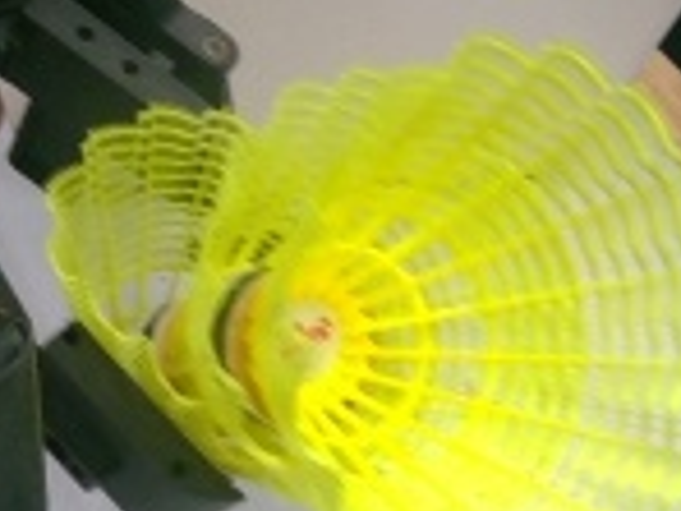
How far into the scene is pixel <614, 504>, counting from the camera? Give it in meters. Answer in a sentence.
From the lens, pixel <614, 504> is about 0.154 meters away.
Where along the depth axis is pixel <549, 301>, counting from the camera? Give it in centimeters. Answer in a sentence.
From where the picture was taken, pixel <549, 301> is about 16.3 centimeters away.
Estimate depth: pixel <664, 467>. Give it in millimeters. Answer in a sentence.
Pixel <664, 467> is at a depth of 152 millimeters.
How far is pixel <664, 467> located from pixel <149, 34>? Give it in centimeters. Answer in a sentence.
Measured in 3D, the distance from pixel <664, 467> to pixel <149, 34> is 12.4 centimeters.
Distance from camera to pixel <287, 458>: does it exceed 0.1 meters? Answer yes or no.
Yes.
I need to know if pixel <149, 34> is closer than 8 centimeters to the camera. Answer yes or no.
No.
